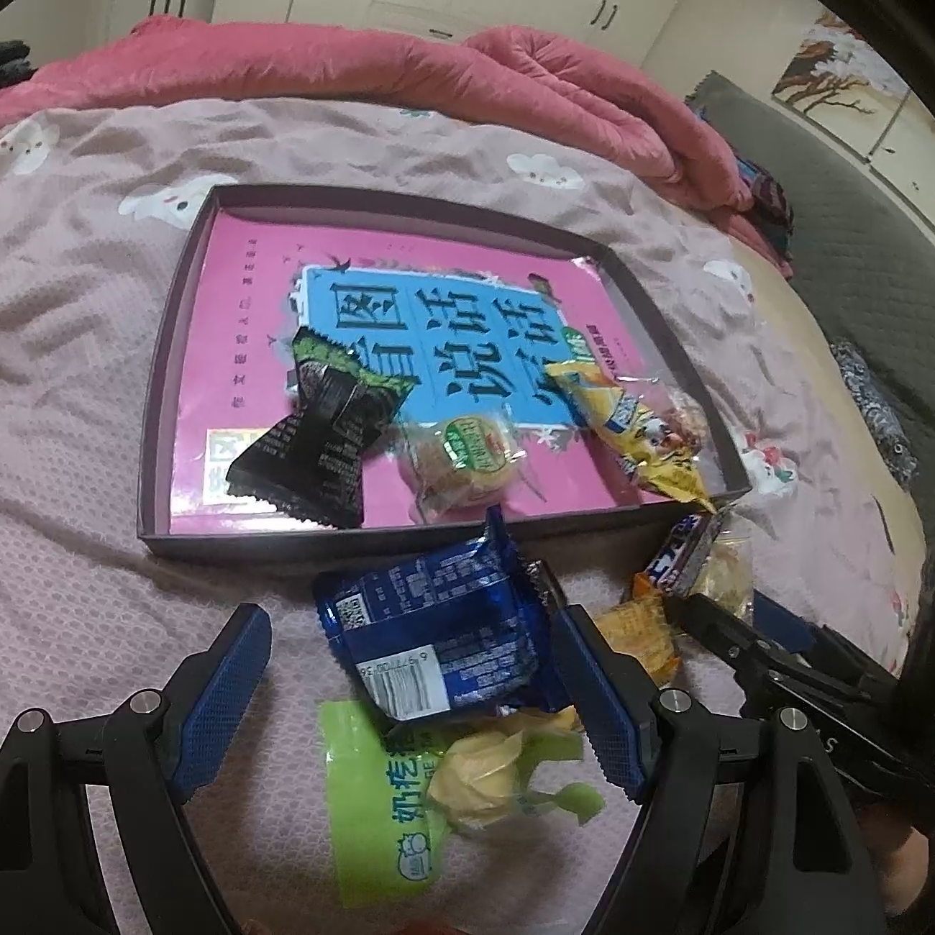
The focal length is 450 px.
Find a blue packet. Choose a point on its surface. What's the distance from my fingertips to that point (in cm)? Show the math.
Where the fingertips would meet: at (414, 609), depth ≈ 13.1 cm
Blue packet: at (442, 631), depth ≈ 12.8 cm
Ahead = object depth − fingertip depth = 12.8 − 13.1 = -0.3 cm
Right of the fingertips ≈ 0.8 cm
Down from the fingertips ≈ 0.6 cm
Straight-line distance = √(ahead² + right² + down²) = √((-0.3)² + 0.8² + 0.6²) = 1.0 cm
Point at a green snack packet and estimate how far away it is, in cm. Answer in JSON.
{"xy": [386, 832], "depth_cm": 11.8}
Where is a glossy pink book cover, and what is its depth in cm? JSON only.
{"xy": [466, 319], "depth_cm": 23.8}
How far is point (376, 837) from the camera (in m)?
0.117
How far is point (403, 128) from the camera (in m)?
0.346
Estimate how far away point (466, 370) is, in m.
0.219
